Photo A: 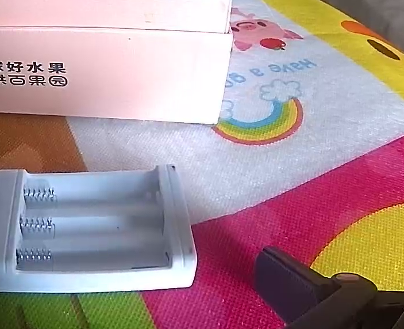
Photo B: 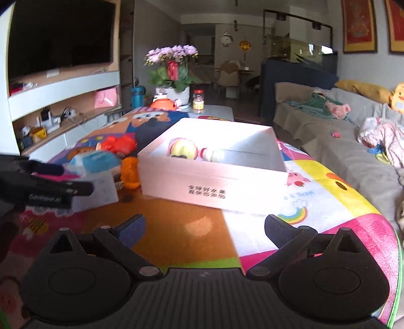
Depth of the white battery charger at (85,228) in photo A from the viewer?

150mm

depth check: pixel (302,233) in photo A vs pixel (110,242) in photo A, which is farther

pixel (302,233) in photo A

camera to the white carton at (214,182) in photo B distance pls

232mm

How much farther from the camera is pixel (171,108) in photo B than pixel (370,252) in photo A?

780mm

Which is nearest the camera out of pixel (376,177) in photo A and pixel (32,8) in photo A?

pixel (32,8) in photo A

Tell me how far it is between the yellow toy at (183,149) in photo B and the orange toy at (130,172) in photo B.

96mm

